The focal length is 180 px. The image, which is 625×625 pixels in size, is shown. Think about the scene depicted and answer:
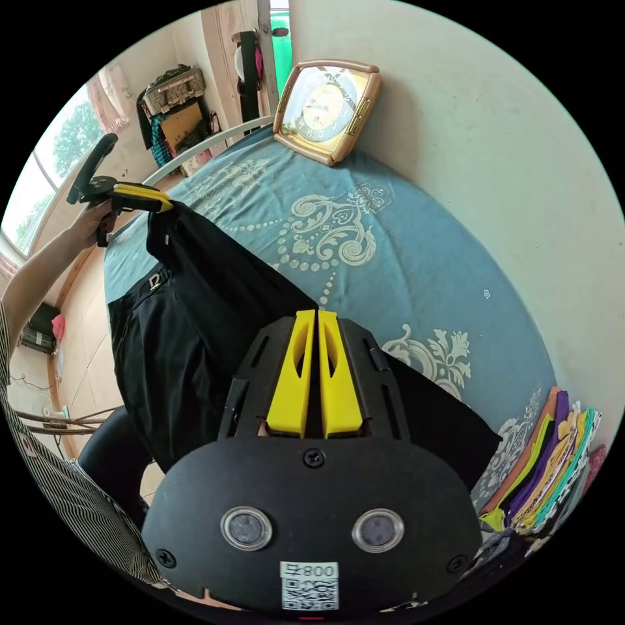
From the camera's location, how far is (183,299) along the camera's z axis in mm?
314

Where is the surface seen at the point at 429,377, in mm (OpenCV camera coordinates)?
(201, 105, 277)

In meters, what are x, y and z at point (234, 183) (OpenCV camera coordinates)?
(-0.239, -0.394, 0.419)

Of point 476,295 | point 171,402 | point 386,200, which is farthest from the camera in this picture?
point 386,200

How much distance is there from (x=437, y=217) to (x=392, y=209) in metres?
0.126

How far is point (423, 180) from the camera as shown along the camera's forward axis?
36.8 centimetres

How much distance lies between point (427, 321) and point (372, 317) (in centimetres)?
10.9

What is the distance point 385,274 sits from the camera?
32.8 centimetres

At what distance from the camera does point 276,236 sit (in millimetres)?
360

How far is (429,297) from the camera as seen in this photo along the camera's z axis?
31.2 centimetres

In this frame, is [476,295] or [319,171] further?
[319,171]

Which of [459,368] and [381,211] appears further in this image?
[381,211]

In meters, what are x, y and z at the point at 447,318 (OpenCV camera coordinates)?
(0.256, 0.001, 0.300)

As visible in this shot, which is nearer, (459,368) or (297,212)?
(459,368)

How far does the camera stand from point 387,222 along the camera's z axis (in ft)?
1.180

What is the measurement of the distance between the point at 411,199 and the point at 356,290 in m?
0.319

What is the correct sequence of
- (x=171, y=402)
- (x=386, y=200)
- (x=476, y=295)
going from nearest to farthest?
(x=171, y=402), (x=476, y=295), (x=386, y=200)

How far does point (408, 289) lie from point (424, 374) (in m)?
0.158

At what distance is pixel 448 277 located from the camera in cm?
32.1

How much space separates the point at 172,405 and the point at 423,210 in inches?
27.58

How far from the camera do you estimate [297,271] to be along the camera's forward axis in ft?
1.103

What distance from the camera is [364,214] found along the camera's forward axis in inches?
14.46

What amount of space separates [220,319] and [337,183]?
16.97 inches
